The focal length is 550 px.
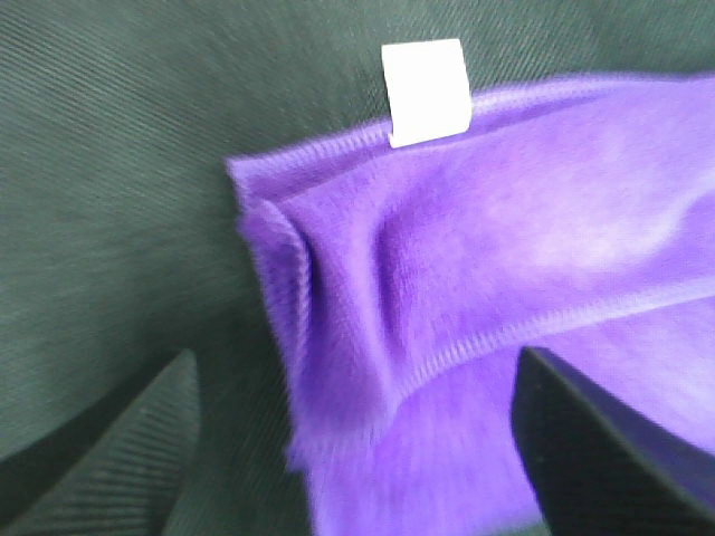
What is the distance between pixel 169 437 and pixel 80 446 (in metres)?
0.03

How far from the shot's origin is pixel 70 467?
7.4 cm

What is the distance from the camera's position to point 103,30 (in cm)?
16.0

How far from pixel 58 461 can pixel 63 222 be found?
94mm

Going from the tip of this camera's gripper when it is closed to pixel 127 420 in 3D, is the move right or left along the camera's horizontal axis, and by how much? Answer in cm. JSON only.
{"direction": "left", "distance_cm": 3.5}

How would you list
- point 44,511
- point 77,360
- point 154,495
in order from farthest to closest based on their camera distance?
point 77,360 → point 154,495 → point 44,511

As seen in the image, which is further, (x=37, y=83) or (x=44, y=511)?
(x=37, y=83)

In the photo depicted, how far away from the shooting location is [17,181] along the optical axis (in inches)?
5.99

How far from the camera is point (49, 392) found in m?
0.15

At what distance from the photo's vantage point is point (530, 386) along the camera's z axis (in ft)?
0.36

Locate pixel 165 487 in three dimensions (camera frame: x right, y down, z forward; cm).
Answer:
(-3.5, 4.5, 10.2)

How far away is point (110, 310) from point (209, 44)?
0.08 meters

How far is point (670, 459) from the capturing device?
0.250 feet

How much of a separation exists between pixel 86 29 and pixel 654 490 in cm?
17.3

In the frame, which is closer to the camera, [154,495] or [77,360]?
[154,495]

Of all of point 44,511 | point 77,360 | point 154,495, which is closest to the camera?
point 44,511

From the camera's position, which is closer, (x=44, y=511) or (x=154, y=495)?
(x=44, y=511)

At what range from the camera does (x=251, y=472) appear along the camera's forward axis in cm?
15.3

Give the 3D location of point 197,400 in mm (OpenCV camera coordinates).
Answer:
(-34, 33, 118)

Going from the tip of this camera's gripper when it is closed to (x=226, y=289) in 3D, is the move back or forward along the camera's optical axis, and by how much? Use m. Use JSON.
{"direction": "forward", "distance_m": 0.036}

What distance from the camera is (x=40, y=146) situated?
0.505ft

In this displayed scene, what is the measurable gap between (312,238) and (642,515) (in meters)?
0.10

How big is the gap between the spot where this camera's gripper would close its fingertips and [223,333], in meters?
0.05

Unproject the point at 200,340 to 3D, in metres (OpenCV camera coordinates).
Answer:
(-0.043, 0.027, 0.154)

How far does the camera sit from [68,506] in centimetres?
6.8

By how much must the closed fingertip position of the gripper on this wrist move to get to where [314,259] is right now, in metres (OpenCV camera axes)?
(-0.011, -0.027, 0.032)

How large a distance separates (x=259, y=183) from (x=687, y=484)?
0.407ft
